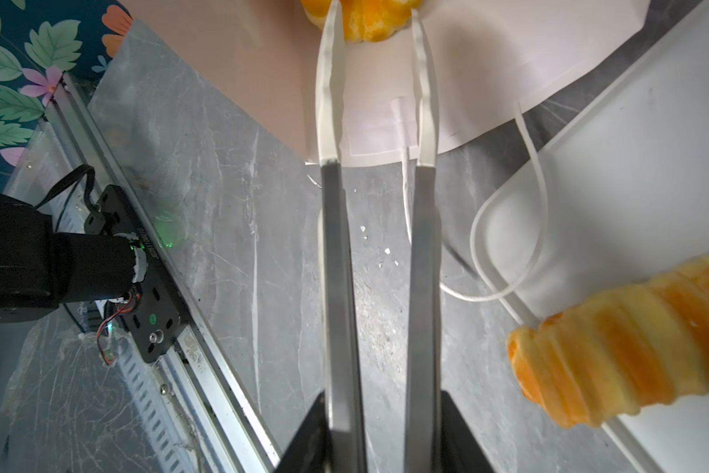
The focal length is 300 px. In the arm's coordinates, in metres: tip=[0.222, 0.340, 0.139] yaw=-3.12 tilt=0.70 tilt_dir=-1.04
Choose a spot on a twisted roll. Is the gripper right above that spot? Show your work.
Twisted roll: at (650, 329)
Where the gripper would land: (378, 406)
Error right in the picture ≈ 0.102 m
Error up in the picture ≈ 0.014 m
Picture right, in the arm's axes = (cos(yaw), sin(yaw)) = (cos(-3.12), sin(-3.12)) = (-1.000, -0.022)
Picture up, in the arm's axes = (-sin(yaw), cos(yaw)) = (0.022, -1.000)
Move = error right * picture right + error up * picture up = 0.102 * (-1.000, -0.022) + 0.014 * (0.022, -1.000) = (-0.102, -0.016) m
Target = tip + move = (0.222, 0.340) + (-0.102, -0.016) = (0.120, 0.324) m
Length of the move = sqrt((-0.102)^2 + (-0.016)^2) = 0.103 m
Lined up (within 0.02 m)? 0.103 >= 0.02, so no
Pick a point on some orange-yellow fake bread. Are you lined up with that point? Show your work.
Orange-yellow fake bread: at (369, 23)
Where the gripper would land: (378, 406)
Error right in the picture ≈ -0.041 m
Error up in the picture ≈ 0.209 m
Picture right, in the arm's axes = (cos(yaw), sin(yaw)) = (cos(-3.12), sin(-3.12)) = (-1.000, -0.022)
Picture up, in the arm's axes = (-sin(yaw), cos(yaw)) = (0.022, -1.000)
Move = error right * picture right + error up * picture up = -0.041 * (-1.000, -0.022) + 0.209 * (0.022, -1.000) = (0.046, -0.208) m
Target = tip + move = (0.222, 0.340) + (0.046, -0.208) = (0.268, 0.132) m
Length of the move = sqrt(0.046^2 + (-0.208)^2) = 0.213 m
Lined up (within 0.02 m)? 0.213 >= 0.02, so no
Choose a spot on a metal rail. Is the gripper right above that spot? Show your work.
Metal rail: at (195, 329)
Where the gripper would land: (378, 406)
Error right in the picture ≈ -0.252 m
Error up in the picture ≈ -0.009 m (measured parallel to the ground, though from here the point appears above the landing spot)
Picture right, in the arm's axes = (cos(yaw), sin(yaw)) = (cos(-3.12), sin(-3.12)) = (-1.000, -0.022)
Picture up, in the arm's axes = (-sin(yaw), cos(yaw)) = (0.022, -1.000)
Move = error right * picture right + error up * picture up = -0.252 * (-1.000, -0.022) + (-0.009) * (0.022, -1.000) = (0.252, 0.015) m
Target = tip + move = (0.222, 0.340) + (0.252, 0.015) = (0.474, 0.355) m
Length of the move = sqrt(0.252^2 + 0.015^2) = 0.252 m
Lined up (within 0.02 m)? 0.252 >= 0.02, so no
